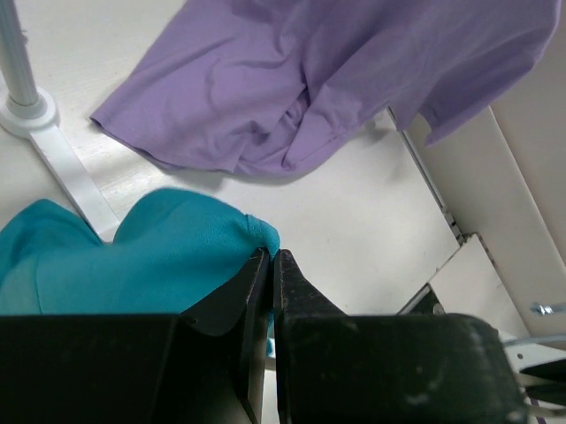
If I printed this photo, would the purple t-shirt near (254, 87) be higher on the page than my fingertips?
Yes.

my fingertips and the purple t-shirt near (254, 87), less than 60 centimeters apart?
Yes.

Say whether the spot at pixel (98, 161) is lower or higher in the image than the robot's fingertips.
Higher.

